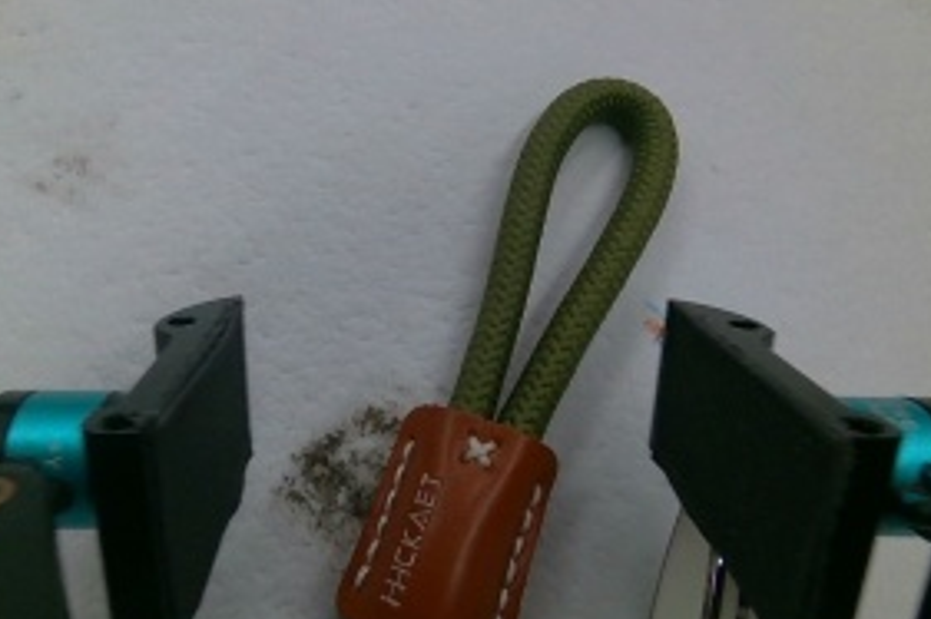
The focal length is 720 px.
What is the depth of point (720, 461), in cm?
7.9
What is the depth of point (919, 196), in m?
0.13
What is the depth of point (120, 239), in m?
0.12
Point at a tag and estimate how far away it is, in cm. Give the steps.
Pixel: (429, 590)
Edges: (362, 539), (525, 582)
Size in the image = √((525 - 362)² + (582 - 539)²) = 169 px
Actual size ≈ 2.3 cm
Depth = focal length × actual size / size in the image = 720 × 2.3 / 169 = 9.8 cm
